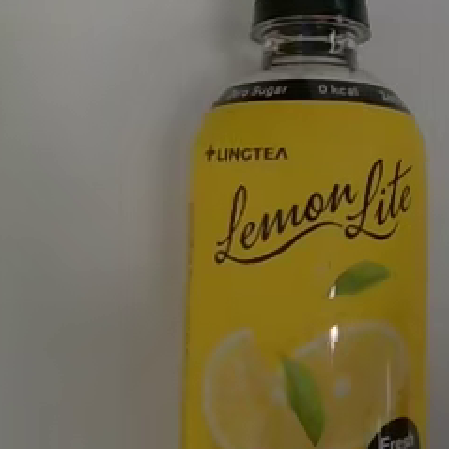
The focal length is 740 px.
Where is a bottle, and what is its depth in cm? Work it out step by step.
Pixel: (309, 386)
Edges: (186, 351), (425, 353)
Apparent size = sqrt((425 - 186)**2 + (353 - 351)**2) = 239 px
True size ~ 5.8 cm
Depth = focal length * true size / apparent size = 740 * 5.8 / 239 = 18.0 cm
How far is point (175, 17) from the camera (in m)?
0.237
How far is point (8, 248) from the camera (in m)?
0.229
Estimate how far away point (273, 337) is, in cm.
16.8
